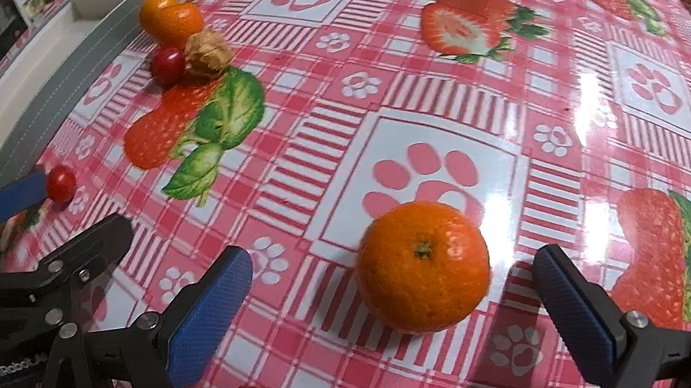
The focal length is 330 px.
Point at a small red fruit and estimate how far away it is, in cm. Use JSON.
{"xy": [169, 61], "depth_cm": 15.8}
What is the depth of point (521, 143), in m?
0.141
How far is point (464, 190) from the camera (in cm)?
12.8
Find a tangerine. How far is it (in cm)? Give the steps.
Position in the image: (421, 257)
Edge pixels: (356, 277), (488, 256)
Apparent span = √((488 − 356)² + (277 − 256)²) = 134 px
Real span ≈ 3.5 cm
Depth = focal length × real span / apparent span = 330 × 3.5 / 134 = 8.6 cm
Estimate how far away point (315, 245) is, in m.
0.117
